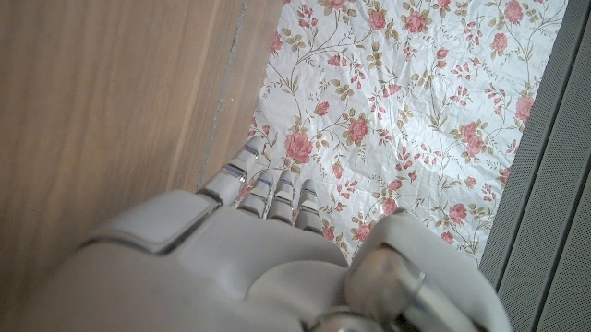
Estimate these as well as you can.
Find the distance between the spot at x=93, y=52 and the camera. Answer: 105 mm
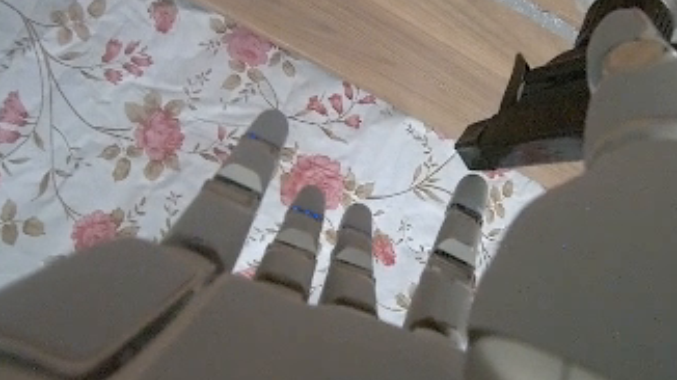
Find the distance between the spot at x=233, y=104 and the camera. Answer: 624 mm
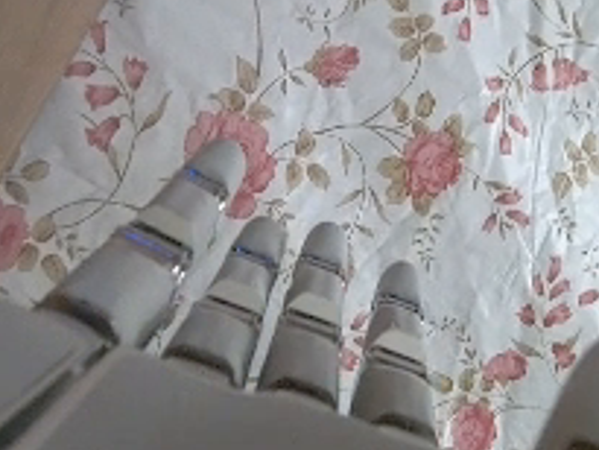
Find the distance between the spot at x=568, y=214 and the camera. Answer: 589 mm
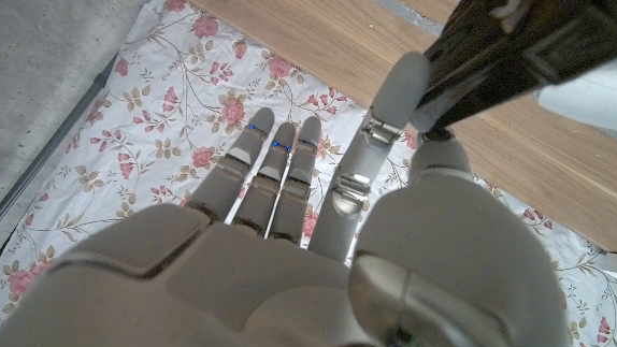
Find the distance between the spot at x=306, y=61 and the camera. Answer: 550 mm
